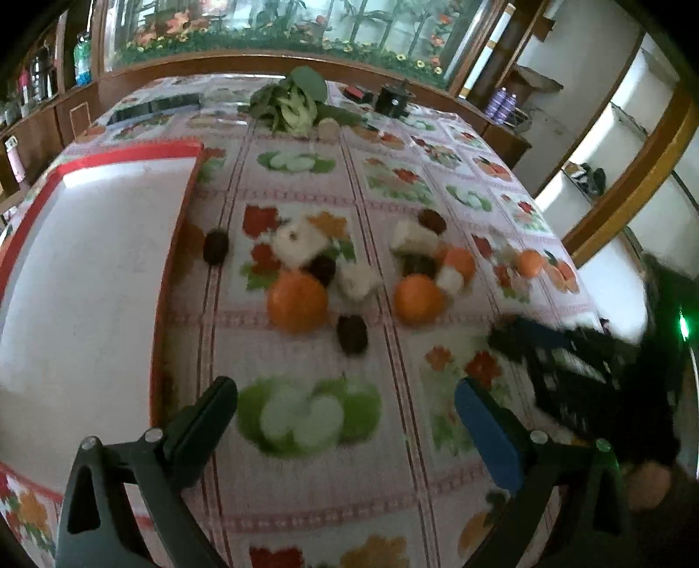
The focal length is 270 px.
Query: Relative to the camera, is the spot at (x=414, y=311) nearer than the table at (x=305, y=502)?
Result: nope
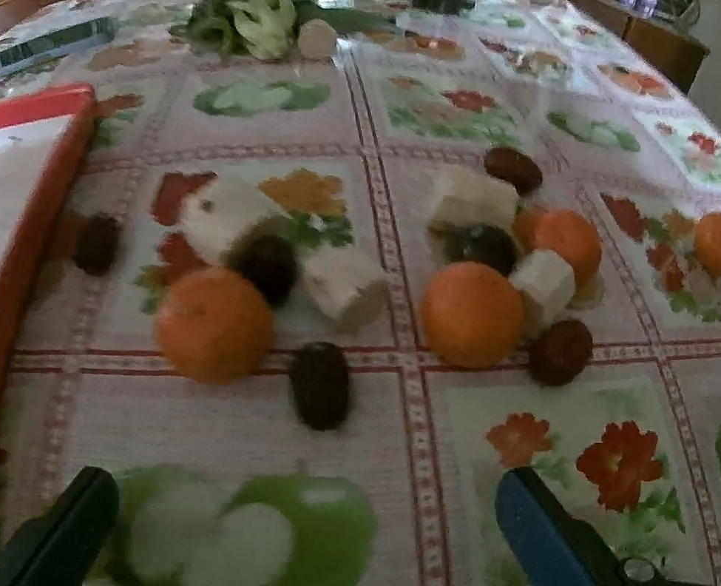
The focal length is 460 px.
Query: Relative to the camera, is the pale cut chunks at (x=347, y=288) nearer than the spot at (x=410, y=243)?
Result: yep
